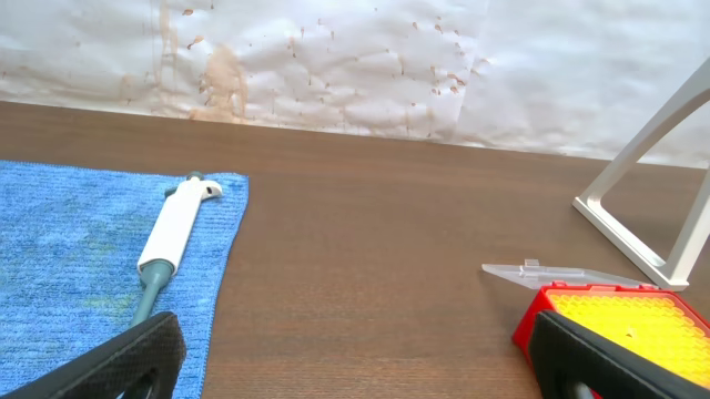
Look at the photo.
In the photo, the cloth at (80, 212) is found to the left of the gripper.
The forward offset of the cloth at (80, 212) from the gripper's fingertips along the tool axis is 8.9 inches.
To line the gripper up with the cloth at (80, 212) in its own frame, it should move 11.2 inches to the left and 3.8 inches down.
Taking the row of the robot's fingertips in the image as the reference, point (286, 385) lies below it.
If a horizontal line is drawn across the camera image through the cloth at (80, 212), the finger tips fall below it.
